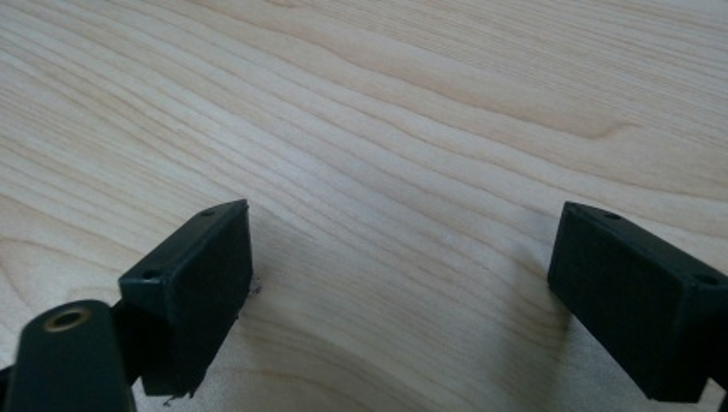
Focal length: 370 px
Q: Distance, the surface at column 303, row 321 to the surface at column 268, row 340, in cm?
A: 1.0 cm
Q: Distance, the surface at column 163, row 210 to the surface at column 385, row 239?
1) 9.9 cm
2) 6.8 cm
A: 2
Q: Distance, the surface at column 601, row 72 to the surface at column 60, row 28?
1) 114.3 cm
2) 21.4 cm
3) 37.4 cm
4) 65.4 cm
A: 2
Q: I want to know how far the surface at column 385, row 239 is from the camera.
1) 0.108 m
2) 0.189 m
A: 1
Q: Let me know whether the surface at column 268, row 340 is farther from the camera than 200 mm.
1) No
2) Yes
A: 1
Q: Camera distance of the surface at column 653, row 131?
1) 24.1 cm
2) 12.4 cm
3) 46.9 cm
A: 2
